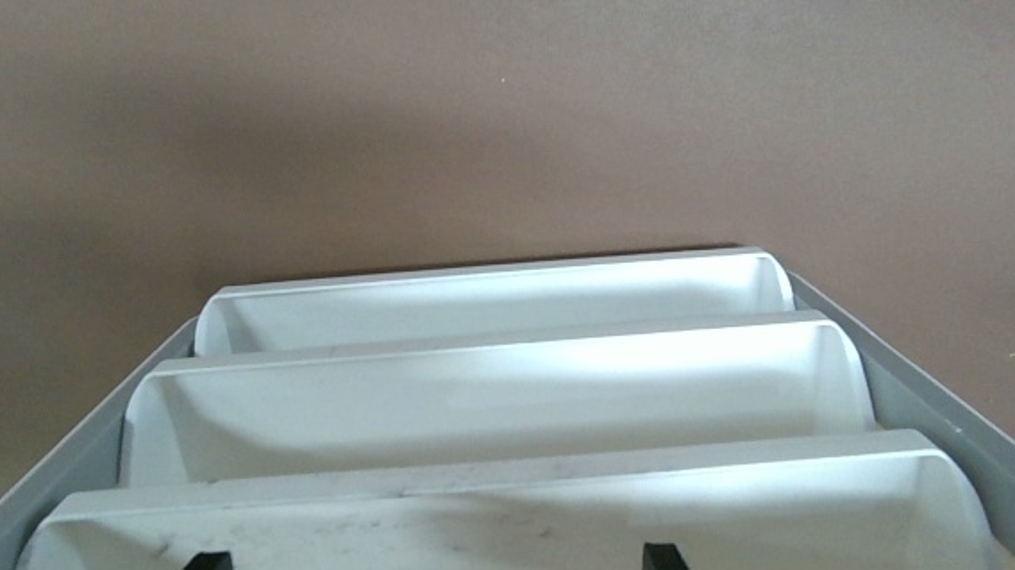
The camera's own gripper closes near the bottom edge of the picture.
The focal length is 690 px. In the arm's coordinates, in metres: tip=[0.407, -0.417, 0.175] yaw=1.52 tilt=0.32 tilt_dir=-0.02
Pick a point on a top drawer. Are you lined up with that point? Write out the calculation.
Top drawer: at (481, 551)
Going straight down, the gripper lands at: (442, 562)
Gap right in the image ≈ 0.008 m
Gap up in the image ≈ -0.023 m
Image right, in the arm's axes = (cos(yaw), sin(yaw)) = (cos(1.52), sin(1.52)) = (0.051, 0.999)
Image up, in the arm's axes = (-sin(yaw), cos(yaw)) = (-0.999, 0.051)
Move = gap right * image right + gap up * image up = 0.008 * (0.051, 0.999) + (-0.023) * (-0.999, 0.051) = (0.023, 0.007) m
Target = tip + move = (0.407, -0.417) + (0.023, 0.007) = (0.430, -0.410) m
Distance to move = sqrt(0.023^2 + 0.007^2) = 0.024 m
Lined up (within 0.02 m)? 0.024 >= 0.02, so no
